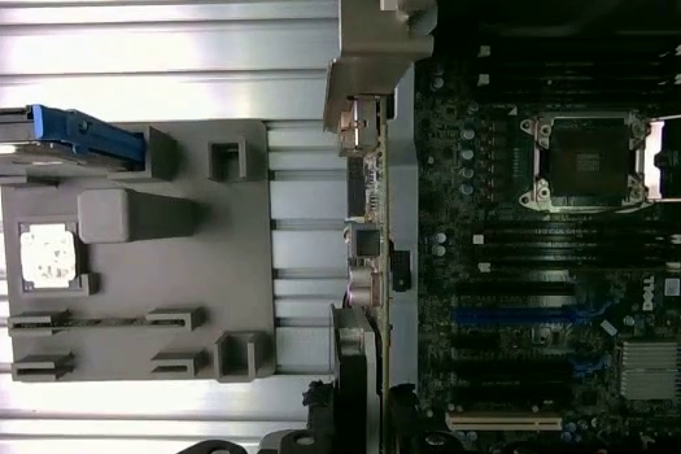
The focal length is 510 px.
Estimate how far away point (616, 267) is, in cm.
38.6
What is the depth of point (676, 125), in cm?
38.0
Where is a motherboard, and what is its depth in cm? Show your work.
Location: (583, 256)
Endpoints: (581, 40), (585, 439)
Size in pixels = √((585 − 581)² + (439 − 40)²) = 399 px
Actual size ≈ 30.6 cm
Depth = focal length × actual size / size in pixels = 510 × 30.6 / 399 = 39.1 cm
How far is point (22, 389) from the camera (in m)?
0.43
